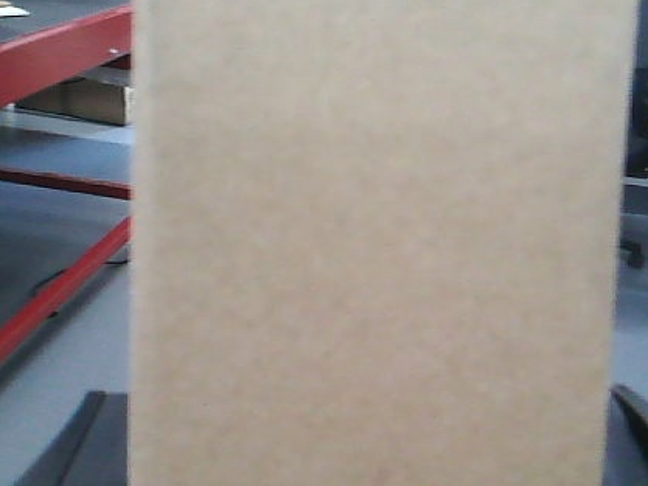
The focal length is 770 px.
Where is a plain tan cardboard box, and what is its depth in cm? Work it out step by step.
Position in the image: (378, 239)
Edge pixels: (134, 252), (616, 256)
Size in pixels = sqrt((616 - 134)^2 + (256 - 252)^2) = 482 px
Actual size ≈ 4.6 cm
Depth = focal length * actual size / size in pixels = 770 * 4.6 / 482 = 7.3 cm
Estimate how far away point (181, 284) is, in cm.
7.3
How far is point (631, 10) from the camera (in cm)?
7.1
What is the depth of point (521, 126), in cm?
7.2
